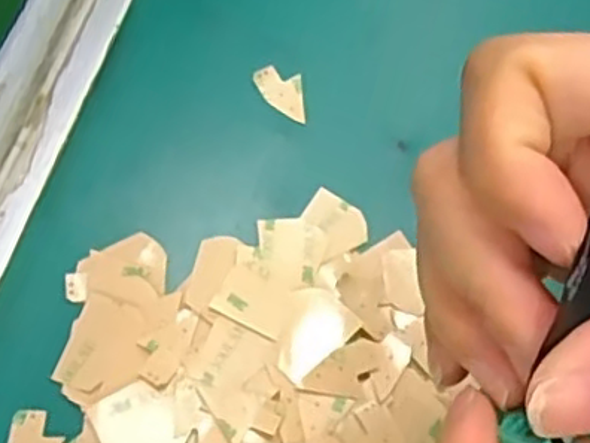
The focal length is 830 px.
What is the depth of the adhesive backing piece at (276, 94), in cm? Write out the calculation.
Opposite edges: (252, 74), (305, 109)
Actual span ≈ 2.4 cm
Span in the image = sqrt((305 - 252)^2 + (109 - 74)^2) = 64 px
Depth = focal length * actual span / span in the image = 830 * 2.4 / 64 = 31.1 cm
